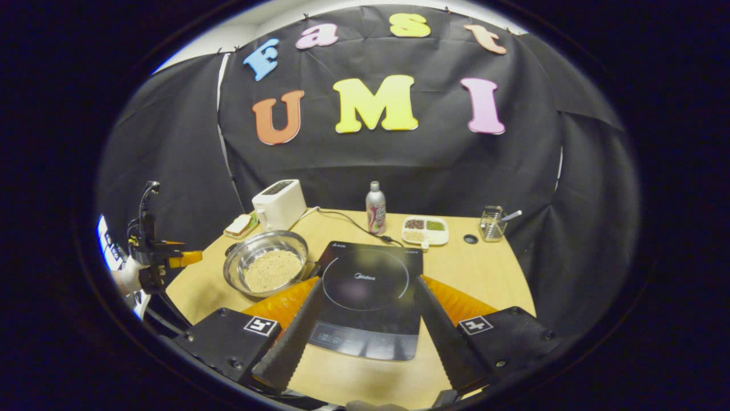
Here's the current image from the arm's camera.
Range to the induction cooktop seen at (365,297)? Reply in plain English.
Roughly 0.35m.
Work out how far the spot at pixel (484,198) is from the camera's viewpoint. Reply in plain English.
0.71m from the camera.
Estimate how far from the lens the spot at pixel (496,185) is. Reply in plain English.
Roughly 0.66m.
